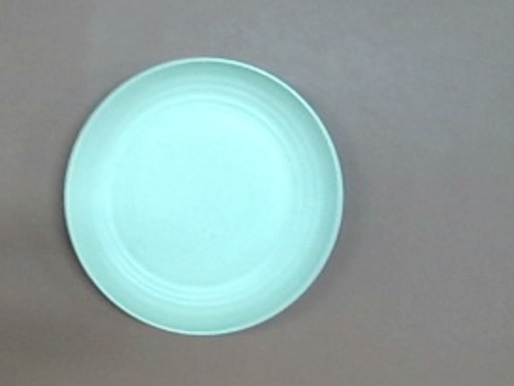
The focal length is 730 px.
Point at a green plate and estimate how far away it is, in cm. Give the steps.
Pixel: (206, 172)
Opposite edges: (64, 196), (341, 196)
Size in pixels = 341 - 64 = 277 px
True size ≈ 22.6 cm
Depth = focal length × true size / size in pixels = 730 × 22.6 / 277 = 59.6 cm
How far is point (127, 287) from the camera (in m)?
0.61
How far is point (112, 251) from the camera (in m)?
0.61
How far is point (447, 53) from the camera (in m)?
0.59
